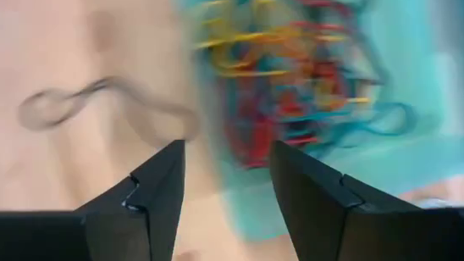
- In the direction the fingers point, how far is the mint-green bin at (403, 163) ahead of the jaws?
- Along where the gripper points, the separation between its tips and the mint-green bin is 133mm.
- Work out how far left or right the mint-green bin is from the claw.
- To be in line with the mint-green bin, the fingertips should slide 178mm right.
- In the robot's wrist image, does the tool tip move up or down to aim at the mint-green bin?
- From the wrist cam's viewpoint, getting the tool on the mint-green bin means going down.
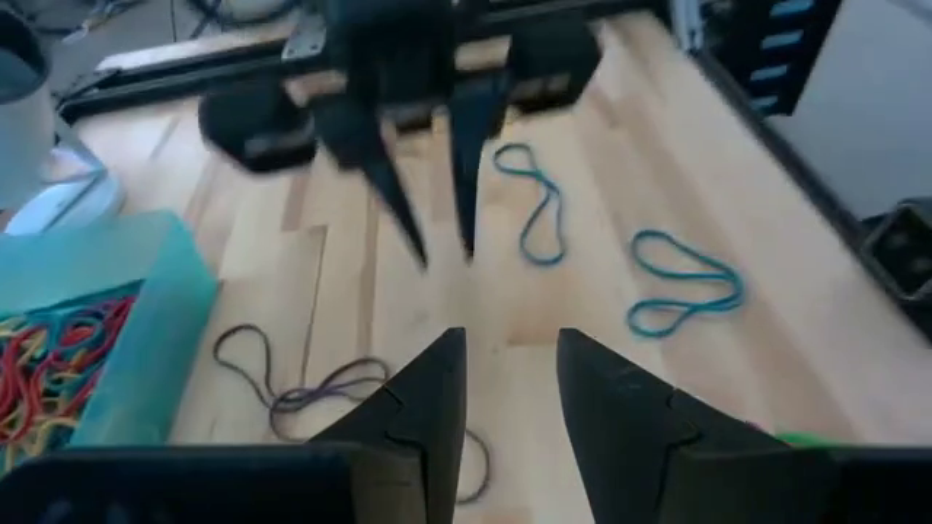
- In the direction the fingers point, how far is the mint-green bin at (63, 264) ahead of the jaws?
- Along where the gripper points, the separation between its tips and the mint-green bin is 237mm.
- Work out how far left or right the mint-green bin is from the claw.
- To be in line with the mint-green bin, the fingertips should slide 321mm left.
